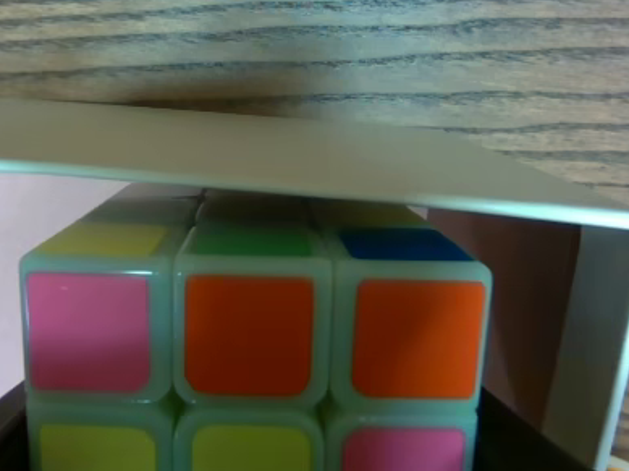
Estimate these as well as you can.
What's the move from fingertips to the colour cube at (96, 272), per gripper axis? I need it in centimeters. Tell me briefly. 1.7 centimetres to the left, 3.7 centimetres up and 2.0 centimetres back, gripper frame.
